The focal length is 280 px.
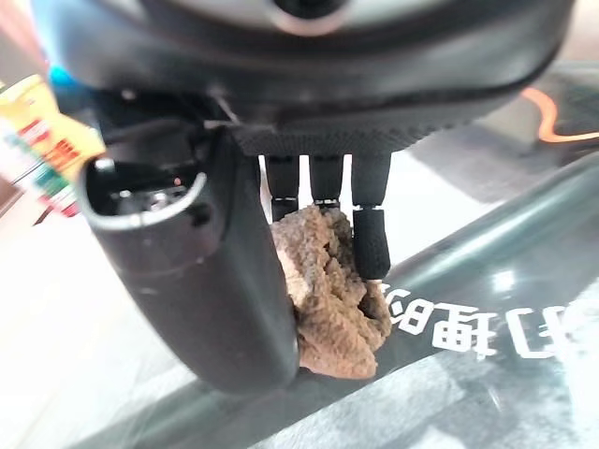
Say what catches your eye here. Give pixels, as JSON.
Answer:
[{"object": "cloth", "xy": [327, 291]}]

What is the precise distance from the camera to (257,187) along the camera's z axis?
0.07 metres

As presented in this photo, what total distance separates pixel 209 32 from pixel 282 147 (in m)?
0.04

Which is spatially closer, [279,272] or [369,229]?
[279,272]

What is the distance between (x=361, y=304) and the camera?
4.86 inches

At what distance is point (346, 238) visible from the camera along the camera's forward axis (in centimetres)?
12.3

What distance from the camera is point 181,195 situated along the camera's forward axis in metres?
0.06

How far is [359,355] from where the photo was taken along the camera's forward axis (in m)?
0.10

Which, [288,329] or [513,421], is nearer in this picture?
[288,329]

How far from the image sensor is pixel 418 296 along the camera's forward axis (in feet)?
0.55

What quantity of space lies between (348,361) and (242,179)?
0.08 m

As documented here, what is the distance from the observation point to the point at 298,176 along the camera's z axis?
0.13 metres

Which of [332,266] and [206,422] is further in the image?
[206,422]

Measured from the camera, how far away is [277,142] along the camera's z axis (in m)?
0.07

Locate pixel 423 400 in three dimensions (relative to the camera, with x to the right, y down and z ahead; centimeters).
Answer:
(5.9, 7.9, 13.3)

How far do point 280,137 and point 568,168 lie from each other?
0.21m

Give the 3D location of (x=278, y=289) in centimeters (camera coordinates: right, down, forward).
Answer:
(-0.6, 1.5, 7.7)

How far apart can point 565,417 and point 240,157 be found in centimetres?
15.3
